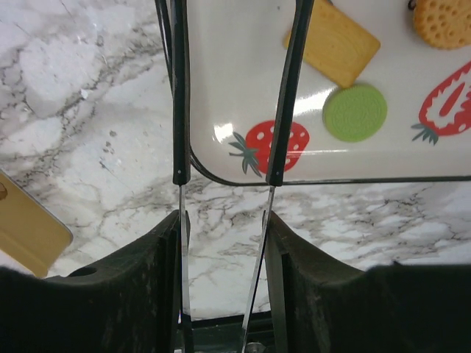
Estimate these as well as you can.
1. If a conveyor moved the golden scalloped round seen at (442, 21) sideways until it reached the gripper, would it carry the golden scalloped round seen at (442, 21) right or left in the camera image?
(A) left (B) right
(A) left
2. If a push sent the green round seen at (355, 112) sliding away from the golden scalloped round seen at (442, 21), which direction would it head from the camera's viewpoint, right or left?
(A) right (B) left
(B) left
